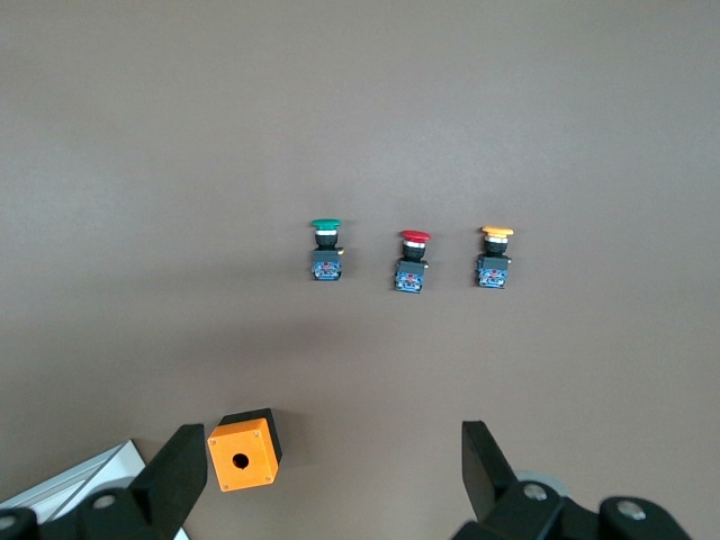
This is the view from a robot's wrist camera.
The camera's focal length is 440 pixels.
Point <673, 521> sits 9.1 centimeters from the camera.
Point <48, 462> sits 63.8 centimeters from the camera.
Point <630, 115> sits 54.7 centimeters from the camera.
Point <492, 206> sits 56.9 centimeters from the camera.
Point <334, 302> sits 59.4 centimeters from the camera.
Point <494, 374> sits 60.4 centimeters from the camera.
